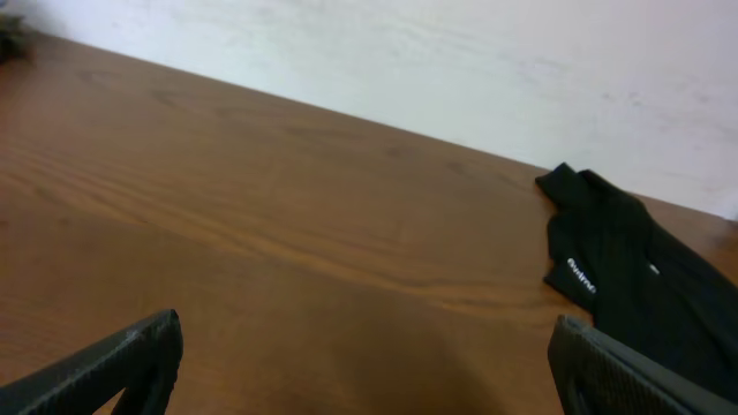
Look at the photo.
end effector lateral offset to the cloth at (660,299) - 29.2 centimetres to the right
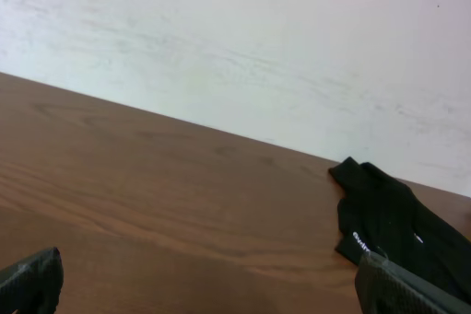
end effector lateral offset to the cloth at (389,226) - 25.8 centimetres to the right
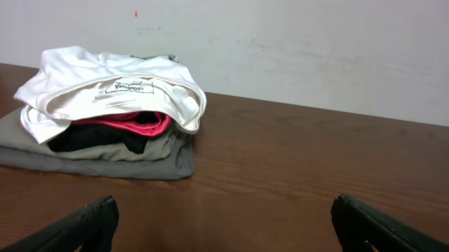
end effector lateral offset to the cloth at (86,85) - 16.9 centimetres to the left
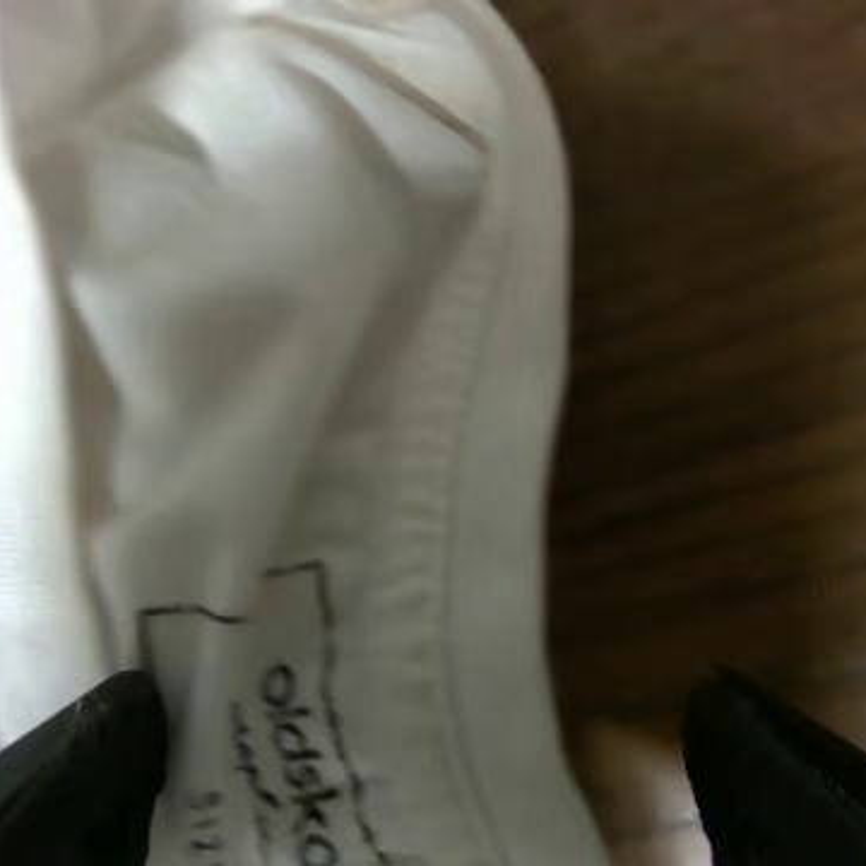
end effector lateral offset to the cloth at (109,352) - 4.3 centimetres to the left
